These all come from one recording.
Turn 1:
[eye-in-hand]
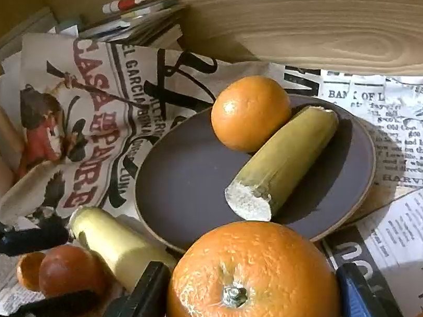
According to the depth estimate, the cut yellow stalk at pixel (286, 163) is 0.22 metres from the camera.
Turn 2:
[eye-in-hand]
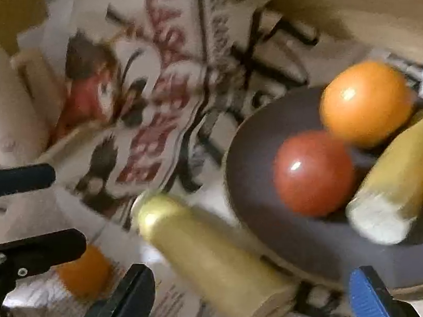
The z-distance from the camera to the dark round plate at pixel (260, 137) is 0.24 metres.
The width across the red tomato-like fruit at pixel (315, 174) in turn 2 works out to 0.05 metres.
